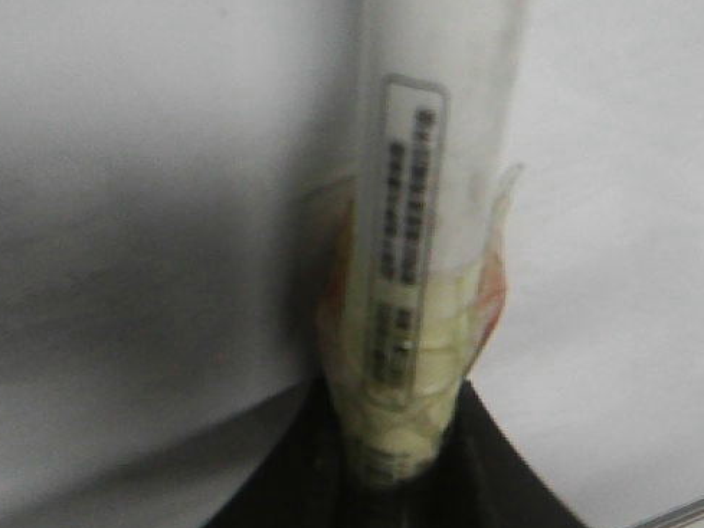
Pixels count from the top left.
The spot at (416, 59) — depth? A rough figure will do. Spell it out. sixty-three millimetres
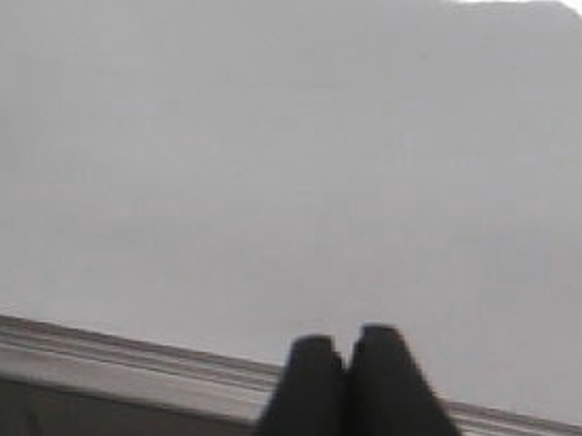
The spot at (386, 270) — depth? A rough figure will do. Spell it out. three hundred fourteen millimetres
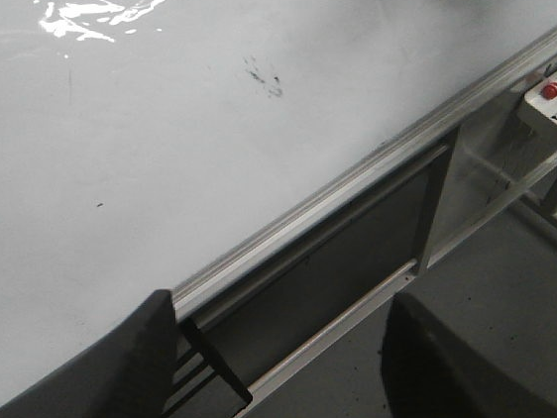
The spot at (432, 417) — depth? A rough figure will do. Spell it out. eighty-seven millimetres
